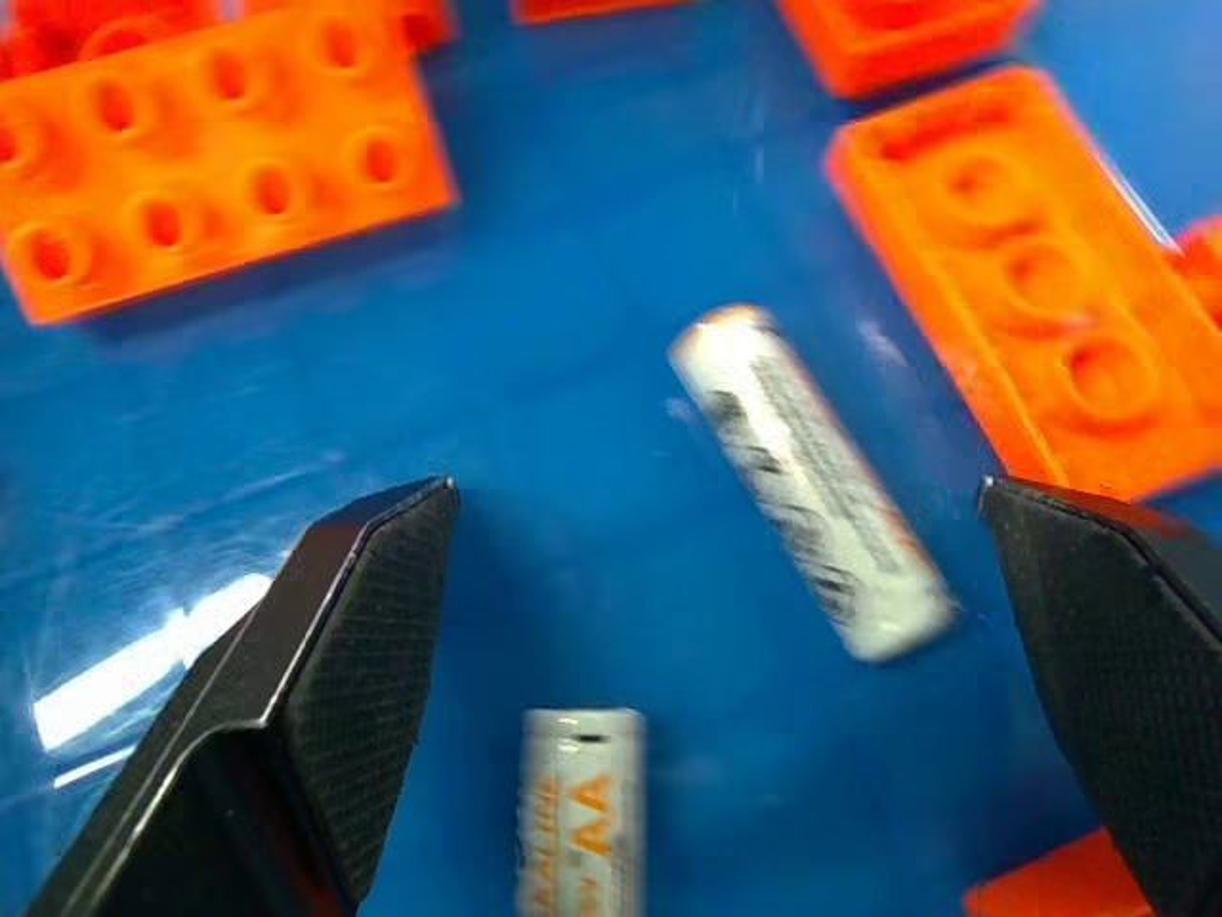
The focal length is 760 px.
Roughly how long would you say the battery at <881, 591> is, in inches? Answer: Approximately 2 in.
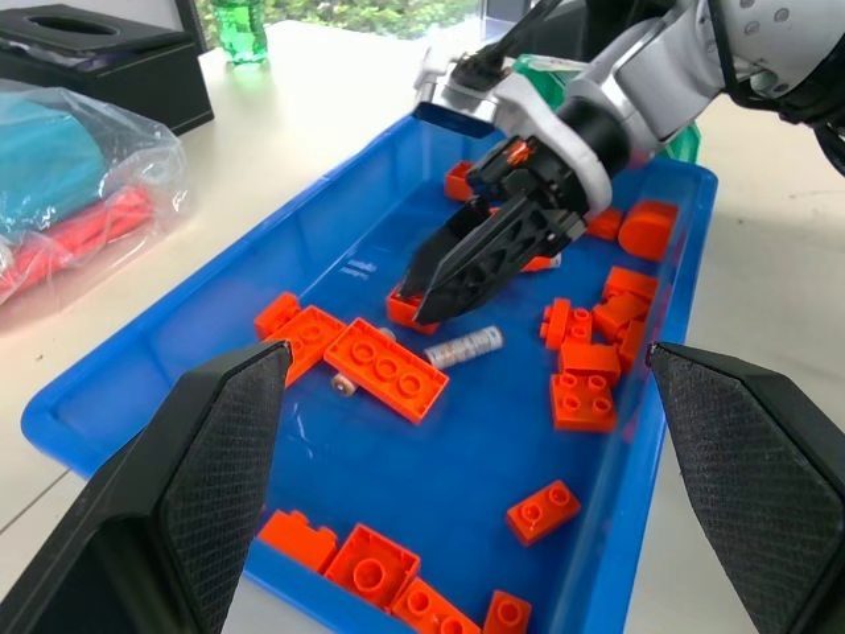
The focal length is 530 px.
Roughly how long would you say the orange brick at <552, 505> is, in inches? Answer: Approximately 1 in.
